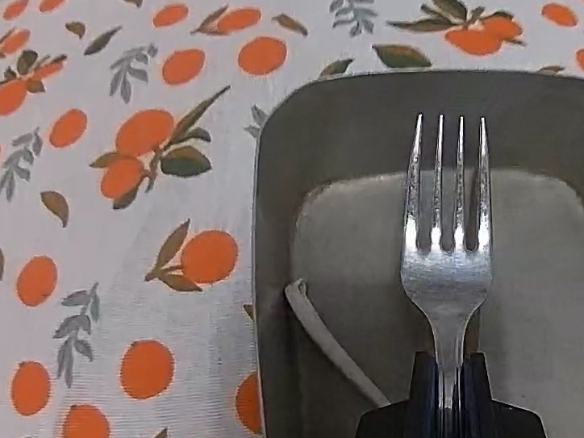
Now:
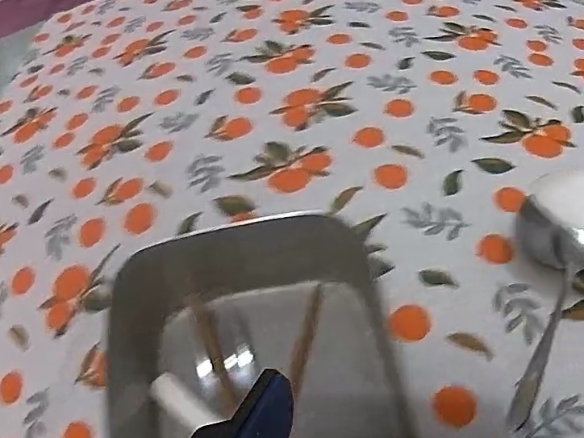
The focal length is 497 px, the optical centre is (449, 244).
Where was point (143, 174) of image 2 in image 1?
[260, 5]
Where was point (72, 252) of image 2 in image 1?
[149, 91]
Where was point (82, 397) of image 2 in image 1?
[160, 302]
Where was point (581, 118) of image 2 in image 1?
out of view
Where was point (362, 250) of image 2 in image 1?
out of view
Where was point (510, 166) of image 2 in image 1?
out of view
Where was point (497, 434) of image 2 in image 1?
out of view
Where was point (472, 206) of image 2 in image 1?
out of view
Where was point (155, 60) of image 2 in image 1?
out of view
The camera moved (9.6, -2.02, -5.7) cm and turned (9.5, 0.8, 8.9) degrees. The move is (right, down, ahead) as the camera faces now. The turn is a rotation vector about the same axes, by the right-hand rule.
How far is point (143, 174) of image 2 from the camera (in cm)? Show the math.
Match in image 1: (260, 5)
Lens distortion: too large to triangulate
Depth ≈ 29.2 cm
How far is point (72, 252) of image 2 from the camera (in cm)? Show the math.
Match in image 1: (149, 91)
Lens distortion: too large to triangulate
Depth ≈ 24.9 cm
